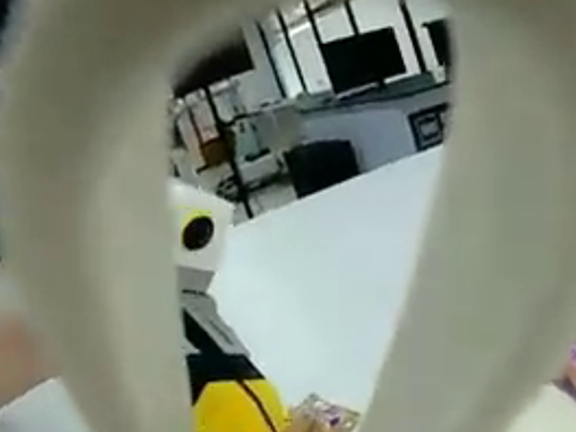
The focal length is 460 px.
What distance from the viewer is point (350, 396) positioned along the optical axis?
0.283m

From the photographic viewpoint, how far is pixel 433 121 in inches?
90.62

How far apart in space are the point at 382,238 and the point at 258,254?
0.172 meters

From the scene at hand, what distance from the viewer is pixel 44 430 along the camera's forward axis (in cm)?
33.5

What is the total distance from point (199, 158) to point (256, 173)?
0.665 m

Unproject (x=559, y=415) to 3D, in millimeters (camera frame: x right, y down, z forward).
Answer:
(147, 101, 198)

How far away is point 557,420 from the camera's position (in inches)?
7.75

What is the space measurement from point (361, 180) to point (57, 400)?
0.618 metres

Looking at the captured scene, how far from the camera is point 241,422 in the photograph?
7.80 inches

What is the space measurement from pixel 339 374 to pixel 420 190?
420 mm

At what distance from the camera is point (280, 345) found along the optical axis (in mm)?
371

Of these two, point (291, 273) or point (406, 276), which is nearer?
point (406, 276)

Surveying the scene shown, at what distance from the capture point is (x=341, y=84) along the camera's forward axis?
2978 millimetres

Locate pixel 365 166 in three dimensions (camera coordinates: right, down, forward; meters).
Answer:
(0.462, -0.296, 2.717)

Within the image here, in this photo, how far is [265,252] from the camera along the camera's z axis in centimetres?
60.9

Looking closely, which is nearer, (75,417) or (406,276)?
(75,417)

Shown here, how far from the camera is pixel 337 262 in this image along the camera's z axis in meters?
0.504

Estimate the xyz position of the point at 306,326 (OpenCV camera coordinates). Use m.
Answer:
(0.017, 0.095, 0.390)

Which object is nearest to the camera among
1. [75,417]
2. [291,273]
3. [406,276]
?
[75,417]

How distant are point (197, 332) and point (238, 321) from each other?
0.653ft

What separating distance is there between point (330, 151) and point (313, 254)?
229.4 cm

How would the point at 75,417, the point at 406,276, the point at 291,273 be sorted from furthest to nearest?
1. the point at 291,273
2. the point at 406,276
3. the point at 75,417
